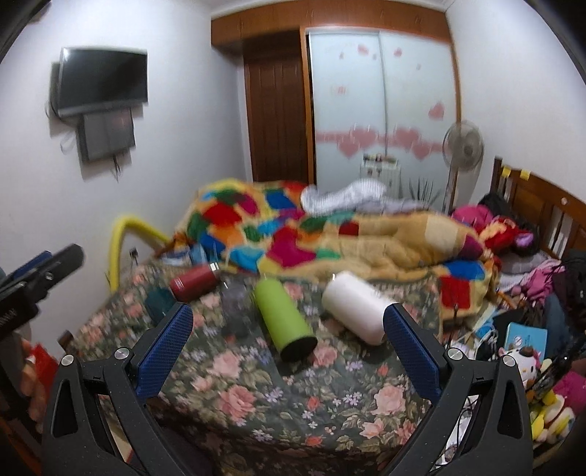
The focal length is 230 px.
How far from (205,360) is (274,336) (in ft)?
0.458

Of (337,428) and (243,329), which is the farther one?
(243,329)

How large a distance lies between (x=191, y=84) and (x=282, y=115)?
1261 millimetres

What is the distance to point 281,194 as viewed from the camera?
3.956 feet

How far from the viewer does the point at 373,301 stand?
1.110ft

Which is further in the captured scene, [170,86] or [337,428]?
[170,86]

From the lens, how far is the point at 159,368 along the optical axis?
75 mm

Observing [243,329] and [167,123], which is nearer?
[243,329]

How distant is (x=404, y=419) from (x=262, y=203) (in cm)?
105.4

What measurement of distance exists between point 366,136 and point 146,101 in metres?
1.910

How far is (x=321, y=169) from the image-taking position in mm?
2193

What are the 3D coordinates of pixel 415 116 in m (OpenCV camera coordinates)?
(1.238, -1.197, 1.648)

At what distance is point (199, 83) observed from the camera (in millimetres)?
1739

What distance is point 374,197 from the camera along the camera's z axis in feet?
3.339

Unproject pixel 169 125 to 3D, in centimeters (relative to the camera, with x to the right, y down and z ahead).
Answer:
(-96.6, -96.3, 151.6)

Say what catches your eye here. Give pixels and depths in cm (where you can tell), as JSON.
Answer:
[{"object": "green cup", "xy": [284, 319], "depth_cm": 35.8}, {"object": "wooden headboard", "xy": [542, 205]}]

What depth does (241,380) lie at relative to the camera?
316 mm

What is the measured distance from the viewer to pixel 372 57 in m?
1.490
